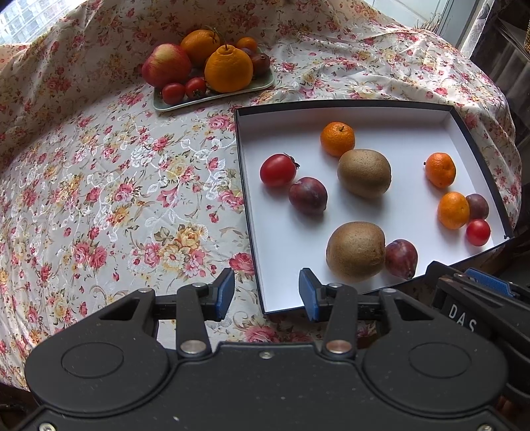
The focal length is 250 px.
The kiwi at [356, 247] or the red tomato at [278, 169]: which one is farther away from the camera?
the red tomato

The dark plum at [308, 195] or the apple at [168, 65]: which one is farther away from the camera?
the apple

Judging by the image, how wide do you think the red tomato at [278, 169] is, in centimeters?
3.3 centimeters

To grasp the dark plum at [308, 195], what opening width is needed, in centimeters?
3.7 centimeters

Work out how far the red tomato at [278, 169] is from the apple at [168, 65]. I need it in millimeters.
226 millimeters

